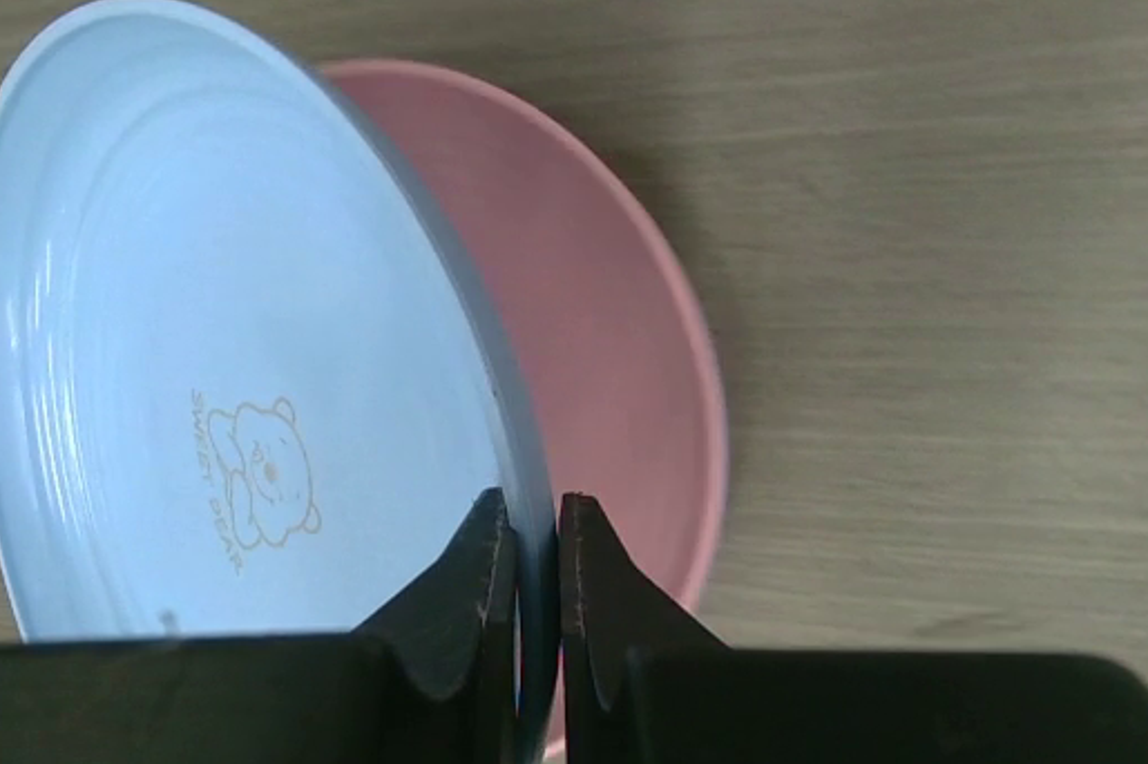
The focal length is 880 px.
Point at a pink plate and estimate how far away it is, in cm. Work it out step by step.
Position in the image: (613, 342)
Edge pixels: (446, 70), (714, 555)
Size in pixels = sqrt((714 - 446)^2 + (555 - 70)^2) = 554 px
Physical size ≈ 15.1 cm
Distance from the camera = focal length * physical size / size in pixels = 880 * 15.1 / 554 = 24.0 cm
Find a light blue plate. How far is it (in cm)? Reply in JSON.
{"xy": [224, 342], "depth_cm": 19.0}
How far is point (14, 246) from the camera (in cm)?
21.2
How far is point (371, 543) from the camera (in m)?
0.176
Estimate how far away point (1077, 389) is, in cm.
22.5
